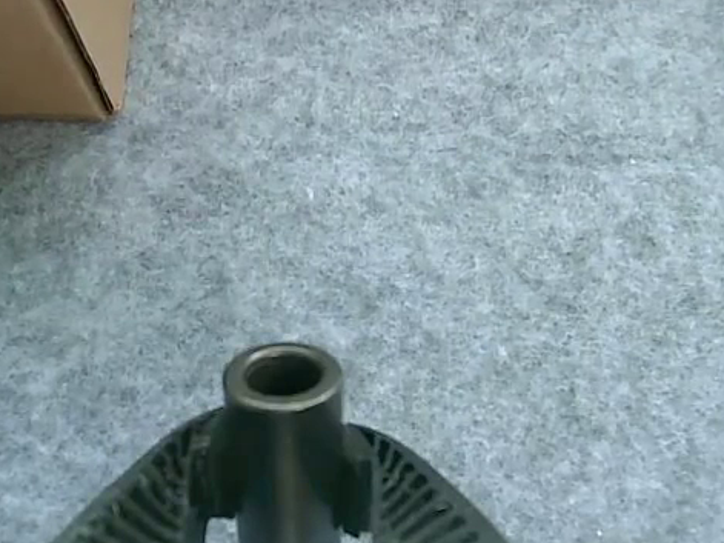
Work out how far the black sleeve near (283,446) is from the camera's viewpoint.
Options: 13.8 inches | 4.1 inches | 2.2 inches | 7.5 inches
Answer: 4.1 inches
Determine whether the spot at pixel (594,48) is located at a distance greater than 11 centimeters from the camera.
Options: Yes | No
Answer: Yes
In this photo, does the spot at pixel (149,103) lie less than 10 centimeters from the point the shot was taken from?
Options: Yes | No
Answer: No
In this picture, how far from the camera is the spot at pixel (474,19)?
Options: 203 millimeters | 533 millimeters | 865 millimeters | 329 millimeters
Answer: 203 millimeters
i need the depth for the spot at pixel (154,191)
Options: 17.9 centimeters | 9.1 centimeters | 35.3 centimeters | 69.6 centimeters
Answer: 17.9 centimeters
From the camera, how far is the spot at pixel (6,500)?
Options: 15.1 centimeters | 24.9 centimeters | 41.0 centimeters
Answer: 15.1 centimeters
